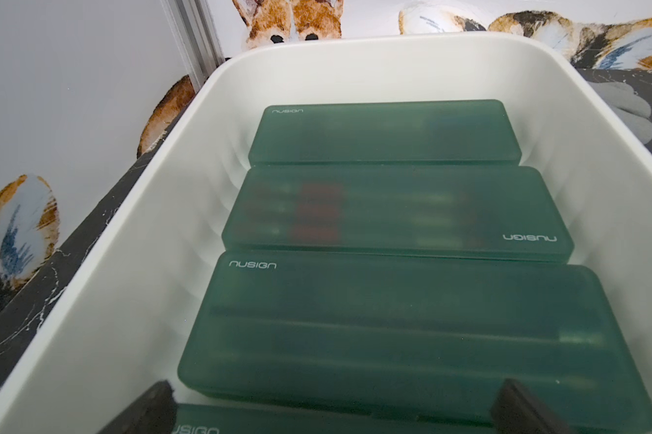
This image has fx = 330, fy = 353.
I want to know how far the green case at (433, 210) is from the camera. Report lengths in cm. Digits only. 20
If you measured the green case at (433, 210) with a tape, what would you get along its longest side (cm)? Digits only. 19
